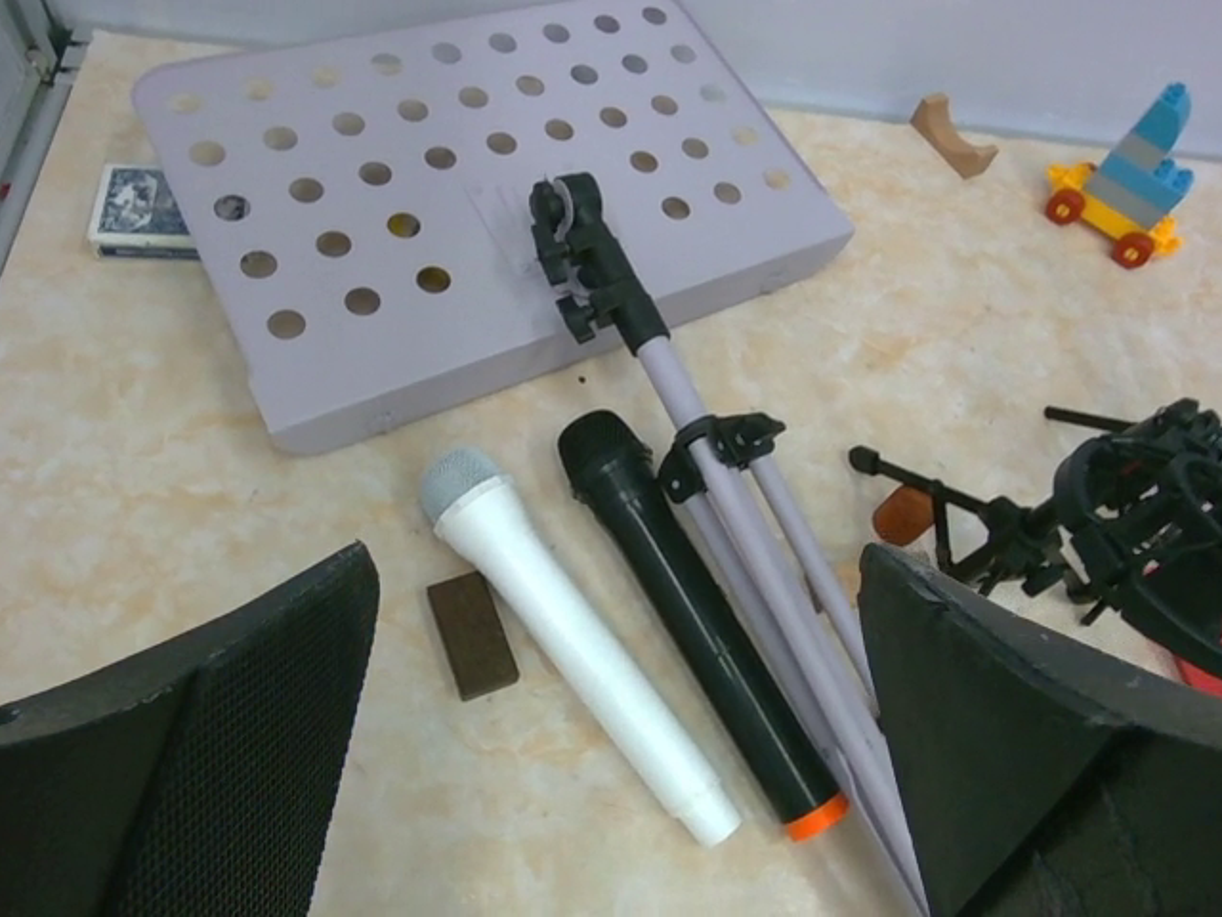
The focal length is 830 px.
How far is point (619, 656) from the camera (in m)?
0.402
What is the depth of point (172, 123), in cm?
49.0
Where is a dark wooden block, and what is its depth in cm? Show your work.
Position in the image: (461, 597)
Edge pixels: (454, 580), (491, 692)
Apparent span = sqrt((491 - 454)**2 + (692 - 580)**2) = 118 px
Physical span ~ 6.0 cm
Depth = focal length * physical span / apparent span = 830 * 6.0 / 118 = 42.2 cm
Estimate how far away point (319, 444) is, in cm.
45.3
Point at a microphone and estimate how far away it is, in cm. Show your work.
Position in the image: (466, 491)
Edge pixels: (435, 462), (738, 824)
Apparent span = sqrt((738 - 435)**2 + (824 - 462)**2) = 472 px
Physical span ~ 23.4 cm
Depth = focal length * physical span / apparent span = 830 * 23.4 / 472 = 41.1 cm
